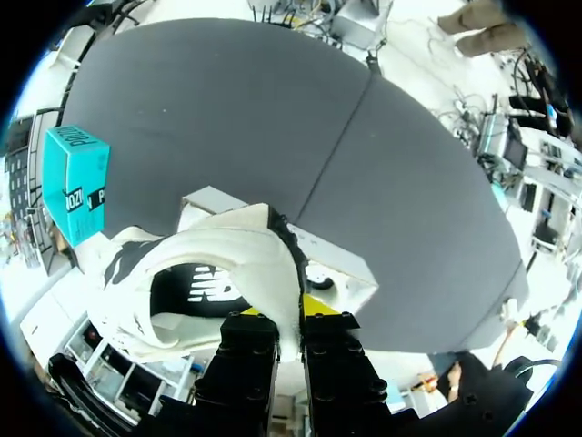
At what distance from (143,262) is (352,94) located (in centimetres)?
39.8

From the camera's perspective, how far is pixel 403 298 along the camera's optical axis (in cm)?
45.7

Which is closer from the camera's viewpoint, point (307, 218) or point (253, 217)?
point (253, 217)

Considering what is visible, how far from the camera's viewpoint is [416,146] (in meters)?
0.321

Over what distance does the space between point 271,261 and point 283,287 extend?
14 mm

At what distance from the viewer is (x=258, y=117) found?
0.319 metres

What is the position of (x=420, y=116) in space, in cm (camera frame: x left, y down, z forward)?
(-27.8, -23.1, 29.7)

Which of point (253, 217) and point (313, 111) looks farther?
point (313, 111)

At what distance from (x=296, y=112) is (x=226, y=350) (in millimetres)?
361

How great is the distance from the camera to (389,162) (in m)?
0.338

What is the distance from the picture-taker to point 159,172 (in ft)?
1.169

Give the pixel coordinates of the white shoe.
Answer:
[217,265]

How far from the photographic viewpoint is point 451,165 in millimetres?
326

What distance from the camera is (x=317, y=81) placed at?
290 millimetres

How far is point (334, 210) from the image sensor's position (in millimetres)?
377

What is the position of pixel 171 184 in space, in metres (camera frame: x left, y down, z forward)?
(0.271, -0.088, 0.366)

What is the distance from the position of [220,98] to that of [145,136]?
0.703ft

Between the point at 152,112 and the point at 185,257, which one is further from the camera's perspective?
the point at 152,112
